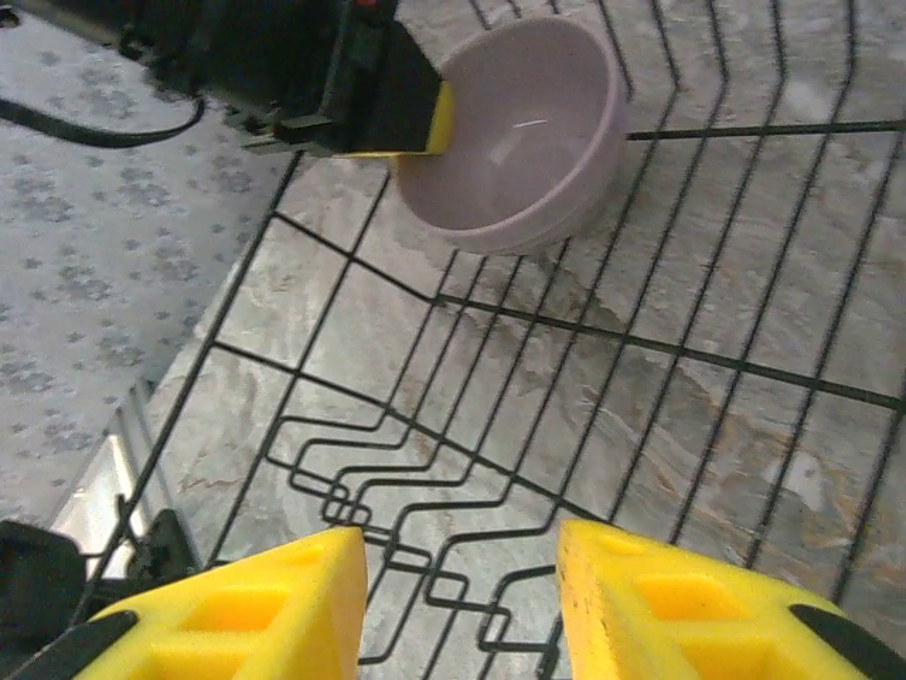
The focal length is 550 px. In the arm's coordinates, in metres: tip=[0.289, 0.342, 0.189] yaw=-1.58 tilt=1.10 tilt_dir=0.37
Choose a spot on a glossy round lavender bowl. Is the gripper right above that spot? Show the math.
Glossy round lavender bowl: pixel (520, 177)
Where the gripper would land: (721, 606)
Gap right in the picture: about -0.039 m
Gap up in the picture: about 0.209 m
Picture right, in the arm's axes = (cos(yaw), sin(yaw)) = (cos(-1.58), sin(-1.58)) = (-0.009, -1.000)
Picture up, in the arm's axes = (-sin(yaw), cos(yaw)) = (1.000, -0.009)
Move = gap right * picture right + gap up * picture up = -0.039 * (-0.009, -1.000) + 0.209 * (1.000, -0.009) = (0.209, 0.037) m
Target = tip + move = (0.289, 0.342) + (0.209, 0.037) = (0.498, 0.379) m
Distance to move = sqrt(0.209^2 + 0.037^2) = 0.212 m
Lined up (within 0.02 m)? 0.212 >= 0.02, so no
